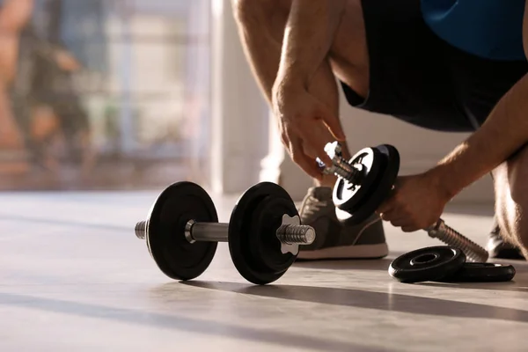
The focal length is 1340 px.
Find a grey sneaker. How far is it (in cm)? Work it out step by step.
Position in the image: (339, 231)
Edge pixels: (299, 210), (385, 255)
Size in pixels = √((385 − 299)² + (255 − 210)²) = 97 px
Actual size ≈ 20.3 cm
Depth = focal length × actual size / size in pixels = 1340 × 20.3 / 97 = 280.4 cm
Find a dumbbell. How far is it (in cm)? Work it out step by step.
Position in the image: (244, 234)
Edge pixels: (135, 229), (314, 234)
Size in pixels = √((314 − 135)² + (234 − 229)²) = 179 px
Actual size ≈ 31.6 cm
Depth = focal length × actual size / size in pixels = 1340 × 31.6 / 179 = 236.6 cm
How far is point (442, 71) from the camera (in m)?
2.887
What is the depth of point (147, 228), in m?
2.366
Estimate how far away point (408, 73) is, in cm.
288.2
